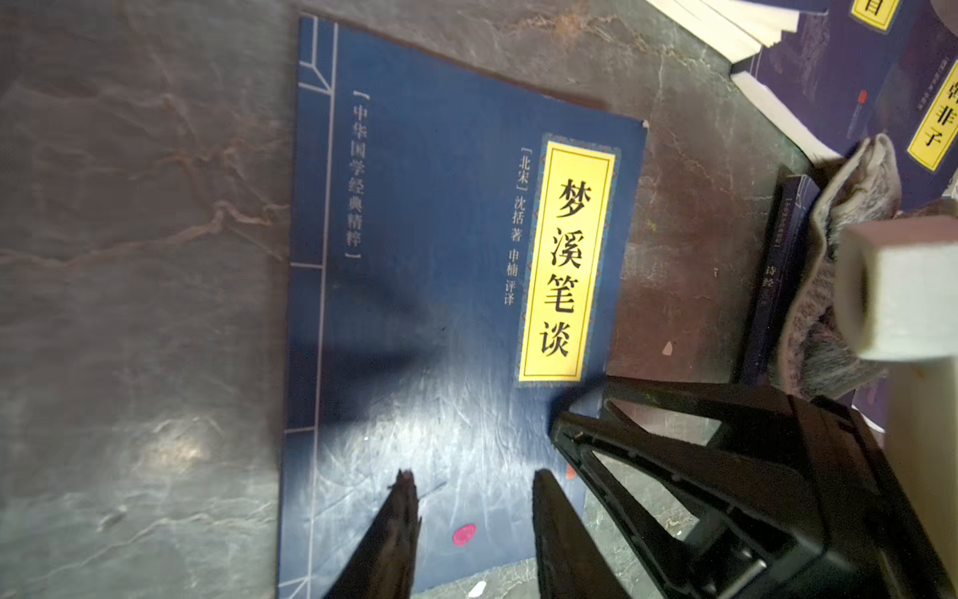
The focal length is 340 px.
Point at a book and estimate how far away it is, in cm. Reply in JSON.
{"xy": [464, 183], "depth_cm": 13.0}
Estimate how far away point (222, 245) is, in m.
0.102
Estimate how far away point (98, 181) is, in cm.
8.8
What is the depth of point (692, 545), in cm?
13.1
